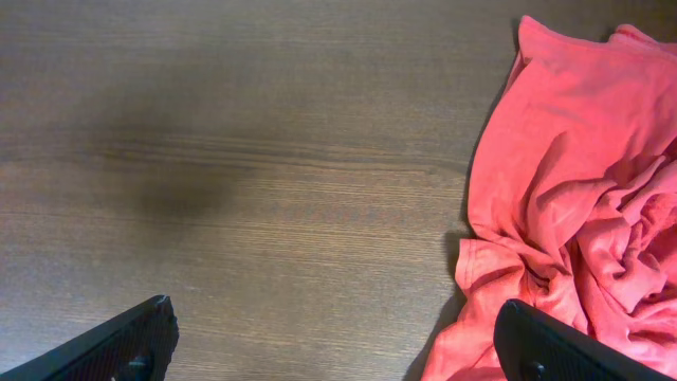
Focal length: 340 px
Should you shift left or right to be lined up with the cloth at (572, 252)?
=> Right
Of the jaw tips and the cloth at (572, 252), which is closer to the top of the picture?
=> The cloth at (572, 252)
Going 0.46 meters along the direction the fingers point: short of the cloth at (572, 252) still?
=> No
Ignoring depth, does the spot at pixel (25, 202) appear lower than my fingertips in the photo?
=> No
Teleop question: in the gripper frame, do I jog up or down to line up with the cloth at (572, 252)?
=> Down
